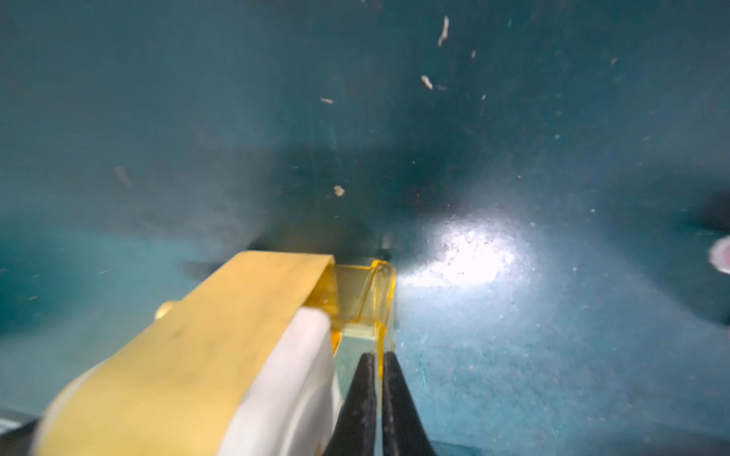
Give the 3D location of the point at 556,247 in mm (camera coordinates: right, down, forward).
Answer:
(76, 8, 102)

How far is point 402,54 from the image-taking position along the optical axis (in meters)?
0.086

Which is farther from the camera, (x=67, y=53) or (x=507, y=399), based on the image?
(x=507, y=399)

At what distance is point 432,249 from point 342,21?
0.086 metres

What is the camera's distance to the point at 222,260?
137 millimetres

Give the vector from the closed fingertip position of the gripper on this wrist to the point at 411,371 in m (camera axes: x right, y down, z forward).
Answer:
(0.025, 0.027, 0.051)

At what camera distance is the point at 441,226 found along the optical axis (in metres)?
0.107

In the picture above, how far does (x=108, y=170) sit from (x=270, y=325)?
0.406 ft

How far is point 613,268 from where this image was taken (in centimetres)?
10.3

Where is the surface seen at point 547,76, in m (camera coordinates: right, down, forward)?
(0.057, -0.044, 0.081)

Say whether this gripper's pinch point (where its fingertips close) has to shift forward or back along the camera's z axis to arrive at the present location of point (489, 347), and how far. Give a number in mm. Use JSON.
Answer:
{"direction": "forward", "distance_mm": 34}

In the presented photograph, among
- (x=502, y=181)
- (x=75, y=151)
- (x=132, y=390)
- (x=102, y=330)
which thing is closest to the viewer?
(x=132, y=390)

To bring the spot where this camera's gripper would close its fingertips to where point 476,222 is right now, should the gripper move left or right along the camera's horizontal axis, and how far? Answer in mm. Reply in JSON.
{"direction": "right", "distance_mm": 44}

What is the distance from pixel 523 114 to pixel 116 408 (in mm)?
138

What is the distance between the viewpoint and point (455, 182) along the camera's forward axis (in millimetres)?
99

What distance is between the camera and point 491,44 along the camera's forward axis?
0.263 ft

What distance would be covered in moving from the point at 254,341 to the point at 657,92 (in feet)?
0.457

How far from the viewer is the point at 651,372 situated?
0.387 ft

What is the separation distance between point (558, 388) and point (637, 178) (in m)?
0.104

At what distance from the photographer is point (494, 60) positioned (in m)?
0.082

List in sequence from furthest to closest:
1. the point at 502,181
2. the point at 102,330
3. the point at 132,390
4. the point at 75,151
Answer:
the point at 102,330, the point at 75,151, the point at 502,181, the point at 132,390

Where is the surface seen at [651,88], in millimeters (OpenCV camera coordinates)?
(87, -39, 78)

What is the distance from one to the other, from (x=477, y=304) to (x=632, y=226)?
6.2 cm

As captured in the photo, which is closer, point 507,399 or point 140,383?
point 140,383

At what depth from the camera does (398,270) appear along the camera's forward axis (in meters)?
0.119

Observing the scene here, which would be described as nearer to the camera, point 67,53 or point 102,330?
point 67,53

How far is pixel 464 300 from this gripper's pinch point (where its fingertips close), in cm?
5.4
